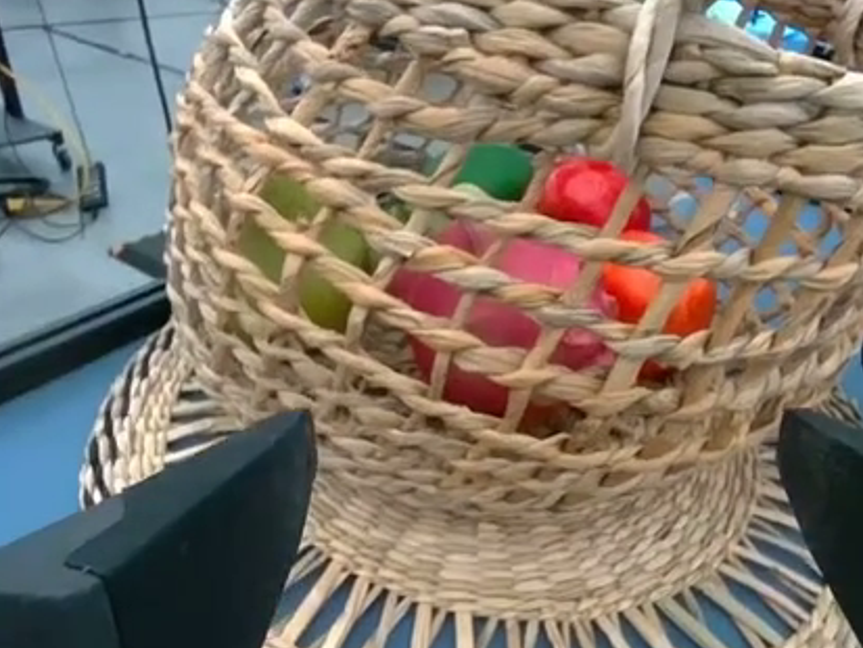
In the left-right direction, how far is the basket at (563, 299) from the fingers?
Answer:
Something like 11 millimeters to the right.
